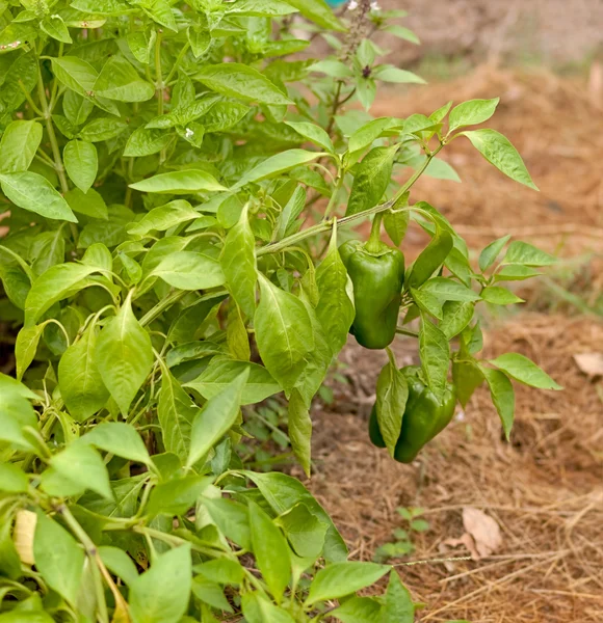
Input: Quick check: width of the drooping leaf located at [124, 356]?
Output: The physical width of the drooping leaf located at [124, 356] comes out to 1.7 in.
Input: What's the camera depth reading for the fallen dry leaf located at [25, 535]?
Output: The fallen dry leaf located at [25, 535] is at a depth of 38.3 in.
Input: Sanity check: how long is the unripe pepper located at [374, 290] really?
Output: From one end to the other, the unripe pepper located at [374, 290] is roughly 4.6 in.
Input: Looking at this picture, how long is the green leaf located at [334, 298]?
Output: The longest side of the green leaf located at [334, 298] is approximately 4.1 in.
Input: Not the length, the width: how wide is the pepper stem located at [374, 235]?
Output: The estimated width of the pepper stem located at [374, 235] is 0.3 in.
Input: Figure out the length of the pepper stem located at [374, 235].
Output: The maximum extent of the pepper stem located at [374, 235] is roughly 1.4 in.
